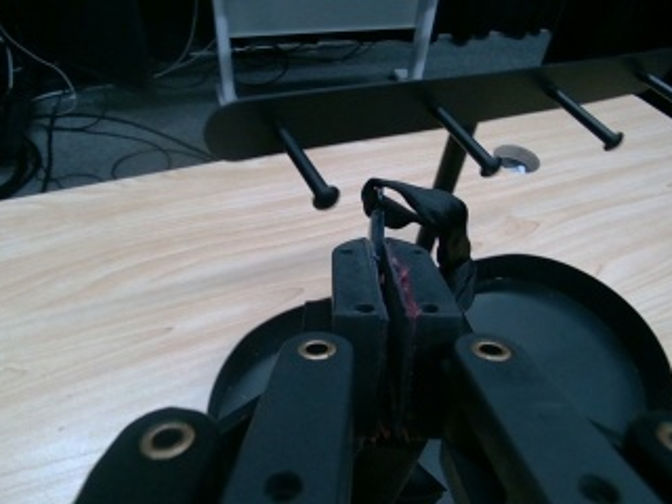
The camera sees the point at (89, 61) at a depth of 143 centimetres.
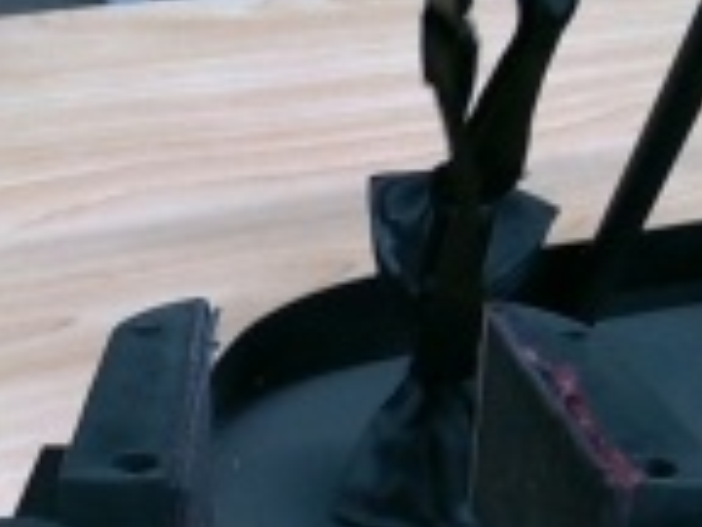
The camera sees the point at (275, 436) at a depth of 31 centimetres.
